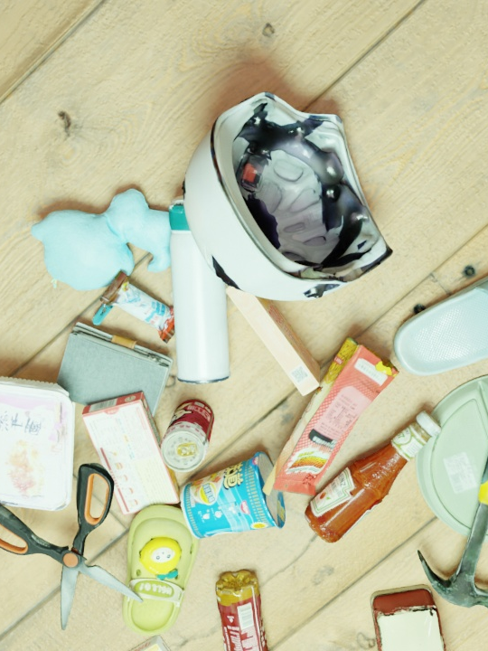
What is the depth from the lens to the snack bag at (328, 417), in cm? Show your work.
Edges: (373, 353), (285, 491)
Real span across the view ≈ 20.1 cm
Span in the image = √((373 − 285)² + (491 − 353)²) = 164 px
Focal length ≈ 830 px
Distance from the camera = focal length × real span / span in the image = 830 × 20.1 / 164 = 101.7 cm
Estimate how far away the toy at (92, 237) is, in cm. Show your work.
Edges: (43, 261), (169, 222)
Real span across the view ≈ 15.9 cm
Span in the image = √((169 − 43)² + (261 − 222)²) = 132 px
Distance from the camera = focal length × real span / span in the image = 830 × 15.9 / 132 = 100.0 cm
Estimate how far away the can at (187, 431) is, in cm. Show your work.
Edges: (199, 399), (175, 471)
Real span across the view ≈ 9.2 cm
Span in the image = √((199 − 175)² + (471 − 399)²) = 76 px
Distance from the camera = focal length × real span / span in the image = 830 × 9.2 / 76 = 100.5 cm
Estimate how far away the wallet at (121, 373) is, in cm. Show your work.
Edges: (63, 356), (162, 391)
Real span across the view ≈ 13.2 cm
Span in the image = √((162 − 63)² + (391 − 356)²) = 105 px
Distance from the camera = focal length × real span / span in the image = 830 × 13.2 / 105 = 104.3 cm
